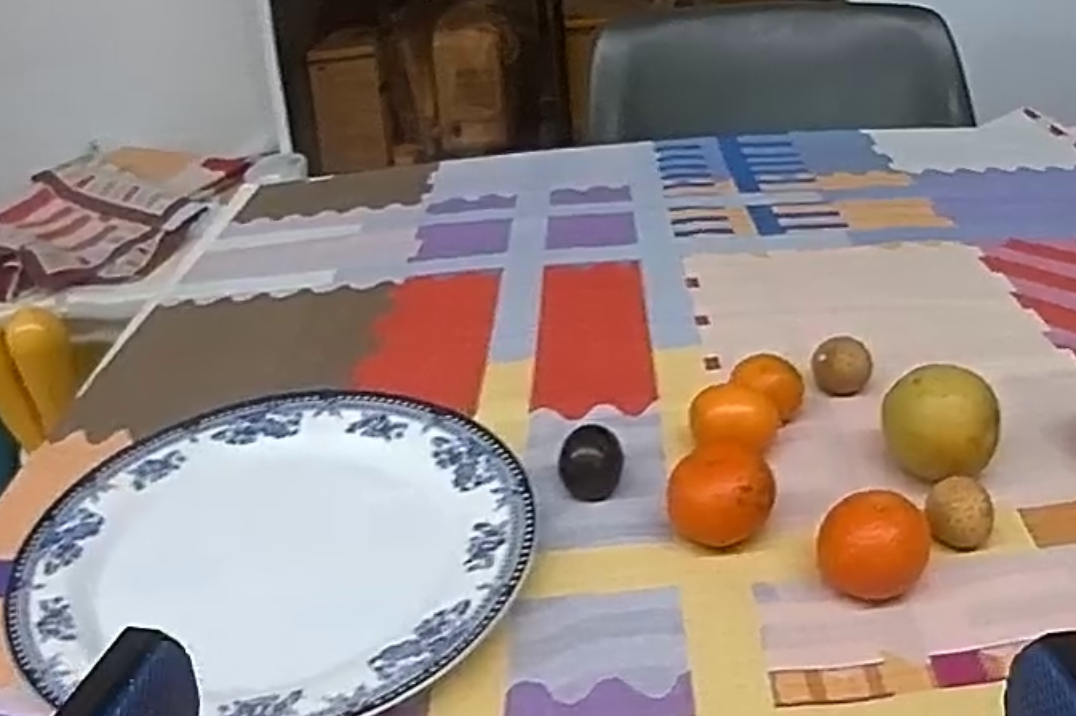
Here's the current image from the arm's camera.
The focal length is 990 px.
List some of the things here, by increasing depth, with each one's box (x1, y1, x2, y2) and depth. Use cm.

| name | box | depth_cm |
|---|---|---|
| orange fruit | [815, 489, 931, 601] | 32.9 |
| yellow-green round fruit | [924, 476, 994, 551] | 35.1 |
| orange fruit | [667, 443, 775, 548] | 35.7 |
| yellow round fruit | [881, 364, 1001, 483] | 37.4 |
| dark purple fruit | [556, 424, 624, 502] | 39.9 |
| orange fruit | [689, 382, 782, 452] | 41.3 |
| orange fruit | [729, 353, 806, 424] | 43.7 |
| yellow-green round fruit | [811, 336, 873, 396] | 45.4 |
| gray chair | [585, 2, 974, 144] | 89.0 |

